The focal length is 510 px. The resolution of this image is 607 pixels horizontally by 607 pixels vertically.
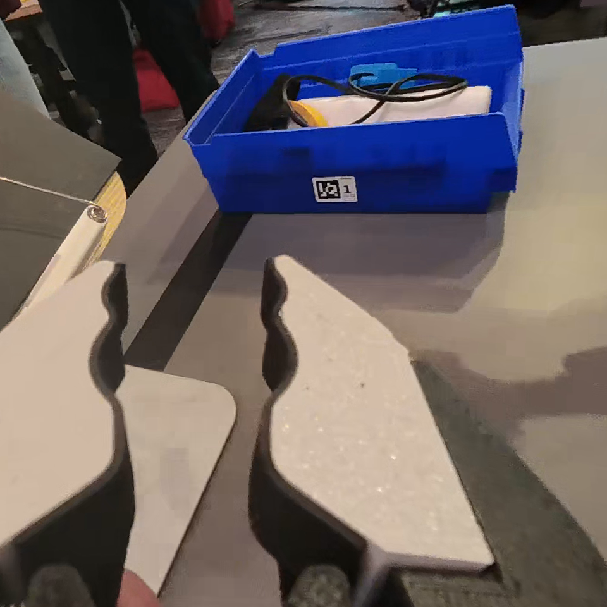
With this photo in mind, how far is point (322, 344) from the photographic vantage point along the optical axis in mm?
99

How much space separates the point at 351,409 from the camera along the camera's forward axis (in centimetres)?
8.5

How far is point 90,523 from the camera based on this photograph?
2.52 inches

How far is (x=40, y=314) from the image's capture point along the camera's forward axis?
9.5 centimetres

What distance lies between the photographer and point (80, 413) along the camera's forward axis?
0.075m

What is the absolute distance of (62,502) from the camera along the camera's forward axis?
0.202 feet

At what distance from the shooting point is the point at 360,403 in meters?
0.087

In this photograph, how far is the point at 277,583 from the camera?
0.299m

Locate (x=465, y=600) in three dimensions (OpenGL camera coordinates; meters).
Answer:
(0.017, -0.034, -0.062)

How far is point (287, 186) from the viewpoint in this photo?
0.524 m

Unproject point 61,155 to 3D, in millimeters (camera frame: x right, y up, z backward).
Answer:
(-159, 96, -307)

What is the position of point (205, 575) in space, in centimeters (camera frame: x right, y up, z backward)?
(-6.2, -16.7, -30.4)
